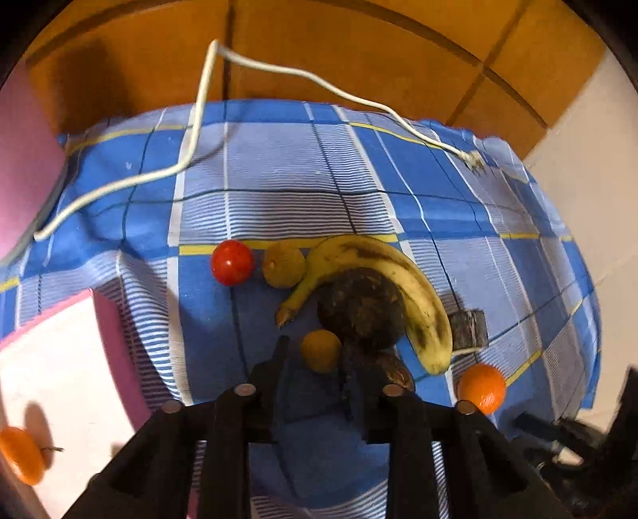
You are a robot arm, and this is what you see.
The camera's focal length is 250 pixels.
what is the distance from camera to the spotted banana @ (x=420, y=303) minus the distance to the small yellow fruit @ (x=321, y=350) around 1.0 inches
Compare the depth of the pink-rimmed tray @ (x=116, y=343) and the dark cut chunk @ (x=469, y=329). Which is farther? the dark cut chunk
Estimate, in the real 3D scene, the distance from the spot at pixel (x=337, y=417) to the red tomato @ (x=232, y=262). around 4.1 inches
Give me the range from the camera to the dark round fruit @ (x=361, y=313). around 5.0 inches
